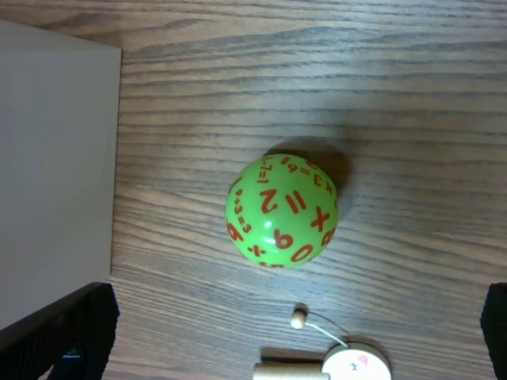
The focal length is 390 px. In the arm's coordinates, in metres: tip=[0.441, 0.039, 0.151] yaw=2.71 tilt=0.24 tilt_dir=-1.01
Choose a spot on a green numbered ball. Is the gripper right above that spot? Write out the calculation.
Green numbered ball: at (282, 191)
Going straight down, the gripper lands at: (345, 147)
Offset right in the image ≈ -0.027 m
Offset up in the image ≈ -0.010 m
Image right, in the arm's axes = (cos(yaw), sin(yaw)) = (cos(2.71), sin(2.71)) = (-0.908, 0.418)
Image up, in the arm's axes = (-sin(yaw), cos(yaw)) = (-0.418, -0.908)
Move = offset right * image right + offset up * image up = -0.027 * (-0.908, 0.418) + (-0.010) * (-0.418, -0.908) = (0.029, -0.002) m
Goal = tip + move = (0.441, 0.039) + (0.029, -0.002) = (0.470, 0.037) m
Distance to move = sqrt(0.029^2 + (-0.002)^2) = 0.029 m
Lined up (within 0.02 m)? 0.029 >= 0.02, so no
